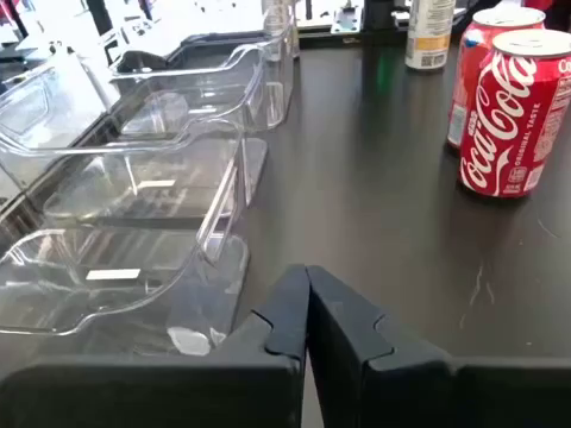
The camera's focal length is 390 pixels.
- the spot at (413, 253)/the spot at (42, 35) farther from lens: the spot at (42, 35)
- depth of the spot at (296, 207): 366 mm
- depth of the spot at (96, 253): 339 mm
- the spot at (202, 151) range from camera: 459 mm
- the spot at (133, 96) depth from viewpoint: 509 mm
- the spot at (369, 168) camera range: 401 mm
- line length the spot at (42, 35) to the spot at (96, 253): 4194 mm
